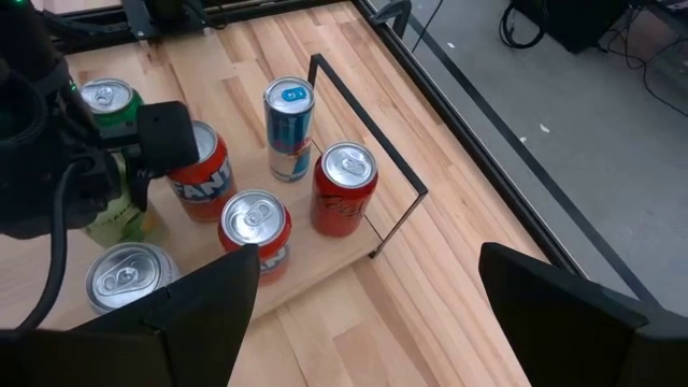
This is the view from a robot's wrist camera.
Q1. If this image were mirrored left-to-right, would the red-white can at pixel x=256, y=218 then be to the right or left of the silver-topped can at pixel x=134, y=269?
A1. left

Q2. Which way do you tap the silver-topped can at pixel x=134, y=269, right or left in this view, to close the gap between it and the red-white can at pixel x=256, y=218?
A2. right

